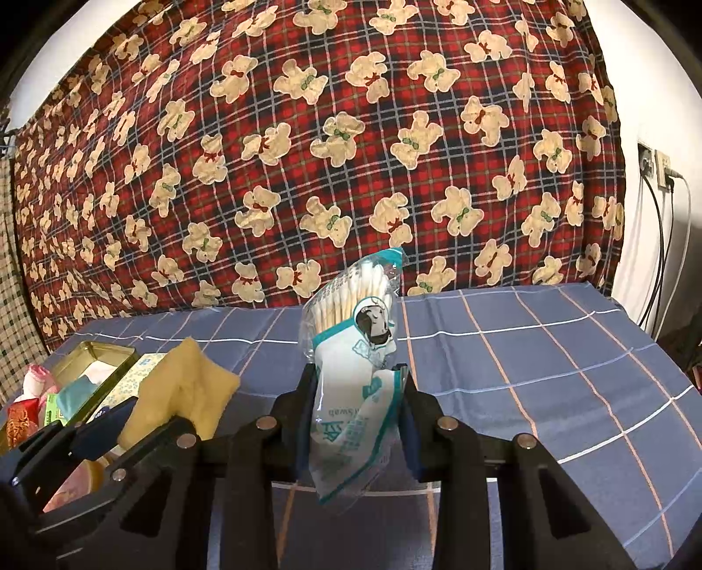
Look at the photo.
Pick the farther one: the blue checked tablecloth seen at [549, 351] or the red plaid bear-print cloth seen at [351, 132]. The red plaid bear-print cloth.
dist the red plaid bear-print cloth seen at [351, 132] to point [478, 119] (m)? 0.174 m.
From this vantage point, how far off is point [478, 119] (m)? 0.274 m.
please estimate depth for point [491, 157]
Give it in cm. 29.4 cm.
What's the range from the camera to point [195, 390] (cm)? 10.7 cm.
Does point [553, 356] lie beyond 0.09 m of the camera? Yes.
